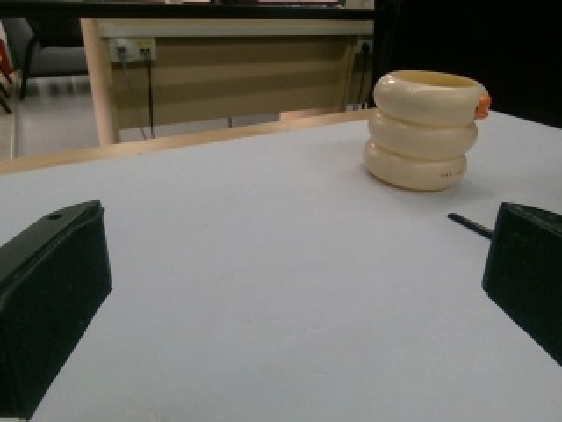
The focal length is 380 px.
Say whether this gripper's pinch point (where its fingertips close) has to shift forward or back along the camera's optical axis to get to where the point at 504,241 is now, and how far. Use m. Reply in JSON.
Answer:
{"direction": "back", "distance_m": 0.022}

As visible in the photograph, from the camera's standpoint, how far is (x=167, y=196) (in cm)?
34.3

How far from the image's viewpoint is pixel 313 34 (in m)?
1.730

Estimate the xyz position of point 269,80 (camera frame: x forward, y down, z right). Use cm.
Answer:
(178.5, -61.3, -5.6)

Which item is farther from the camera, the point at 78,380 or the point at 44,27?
the point at 44,27

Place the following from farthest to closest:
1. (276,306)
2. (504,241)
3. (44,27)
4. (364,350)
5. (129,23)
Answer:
(44,27) > (129,23) > (276,306) > (364,350) > (504,241)

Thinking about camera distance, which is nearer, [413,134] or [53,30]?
[413,134]

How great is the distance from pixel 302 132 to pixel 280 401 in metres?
0.397

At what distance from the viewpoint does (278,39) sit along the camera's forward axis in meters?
1.709

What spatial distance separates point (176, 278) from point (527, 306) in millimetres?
204

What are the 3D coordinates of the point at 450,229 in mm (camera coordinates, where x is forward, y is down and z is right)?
(327, 15, 141)

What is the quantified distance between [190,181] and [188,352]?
8.04 inches

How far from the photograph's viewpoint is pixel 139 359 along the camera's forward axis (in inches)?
7.52

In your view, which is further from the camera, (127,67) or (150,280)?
(127,67)

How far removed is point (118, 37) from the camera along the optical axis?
4.559ft

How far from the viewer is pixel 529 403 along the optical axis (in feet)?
0.623

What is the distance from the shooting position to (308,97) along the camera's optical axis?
1.939 metres

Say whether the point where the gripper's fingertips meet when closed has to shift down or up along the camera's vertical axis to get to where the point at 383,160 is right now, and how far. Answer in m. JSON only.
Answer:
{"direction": "up", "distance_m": 0.051}

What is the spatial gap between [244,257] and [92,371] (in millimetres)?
122

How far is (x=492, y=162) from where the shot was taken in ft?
1.523

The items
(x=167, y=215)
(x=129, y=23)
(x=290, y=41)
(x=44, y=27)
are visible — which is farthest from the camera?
(x=44, y=27)

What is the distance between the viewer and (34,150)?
213.8 cm

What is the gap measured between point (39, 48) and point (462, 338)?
3688 mm

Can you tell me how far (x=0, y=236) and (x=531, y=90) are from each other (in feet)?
4.109

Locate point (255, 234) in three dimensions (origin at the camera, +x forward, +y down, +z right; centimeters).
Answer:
(29.9, 1.9, -2.0)

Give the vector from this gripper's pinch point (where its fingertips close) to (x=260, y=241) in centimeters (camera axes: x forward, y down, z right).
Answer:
(18.0, 2.1, -1.8)

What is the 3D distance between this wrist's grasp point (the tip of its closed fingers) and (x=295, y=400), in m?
0.111
